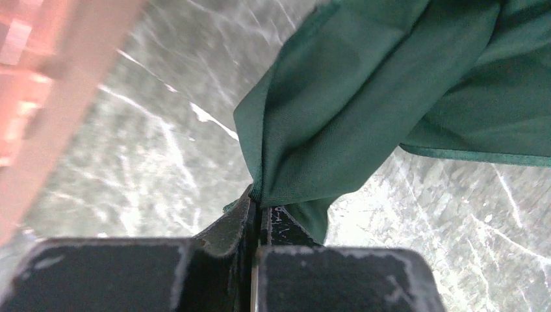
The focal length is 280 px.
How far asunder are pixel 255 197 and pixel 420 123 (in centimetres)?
18.3

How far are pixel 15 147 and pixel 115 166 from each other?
0.348 ft

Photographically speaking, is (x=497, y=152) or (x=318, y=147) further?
(x=497, y=152)

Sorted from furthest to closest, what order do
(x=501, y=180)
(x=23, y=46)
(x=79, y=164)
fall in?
(x=79, y=164) → (x=501, y=180) → (x=23, y=46)

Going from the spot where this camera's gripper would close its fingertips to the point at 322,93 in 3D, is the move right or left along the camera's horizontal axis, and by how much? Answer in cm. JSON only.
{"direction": "right", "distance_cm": 4.0}

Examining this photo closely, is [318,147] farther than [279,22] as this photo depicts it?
No

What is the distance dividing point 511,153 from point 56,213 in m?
0.44

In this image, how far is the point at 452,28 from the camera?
0.21 metres

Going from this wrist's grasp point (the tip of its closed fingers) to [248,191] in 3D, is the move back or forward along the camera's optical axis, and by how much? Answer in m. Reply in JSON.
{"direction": "back", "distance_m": 0.018}

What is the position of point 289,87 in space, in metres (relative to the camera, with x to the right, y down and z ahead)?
(0.011, -0.051, 0.205)

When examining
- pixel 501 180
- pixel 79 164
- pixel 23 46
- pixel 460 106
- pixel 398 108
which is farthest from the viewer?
pixel 79 164

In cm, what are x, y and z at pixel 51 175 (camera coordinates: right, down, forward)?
(-23.3, 1.8, 28.9)

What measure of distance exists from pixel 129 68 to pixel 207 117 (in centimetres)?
8.6

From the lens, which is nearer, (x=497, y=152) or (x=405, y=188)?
(x=497, y=152)

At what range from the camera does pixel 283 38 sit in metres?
0.25

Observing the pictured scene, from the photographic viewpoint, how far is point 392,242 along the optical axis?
28.3 cm

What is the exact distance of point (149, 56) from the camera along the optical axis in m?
0.26

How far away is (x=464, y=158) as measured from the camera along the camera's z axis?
24.5 centimetres

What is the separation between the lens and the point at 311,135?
0.19m

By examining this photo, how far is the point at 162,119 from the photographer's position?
270 mm

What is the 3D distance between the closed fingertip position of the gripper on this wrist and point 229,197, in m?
0.14

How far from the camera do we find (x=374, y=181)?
0.888 ft

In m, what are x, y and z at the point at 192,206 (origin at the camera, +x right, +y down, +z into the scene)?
(-0.085, 0.050, 0.288)

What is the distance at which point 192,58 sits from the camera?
257 millimetres

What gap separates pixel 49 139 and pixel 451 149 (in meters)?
0.35

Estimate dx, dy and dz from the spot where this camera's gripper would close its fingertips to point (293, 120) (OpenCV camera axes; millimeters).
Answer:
(18, -42, 38)

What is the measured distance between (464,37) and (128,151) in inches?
12.08
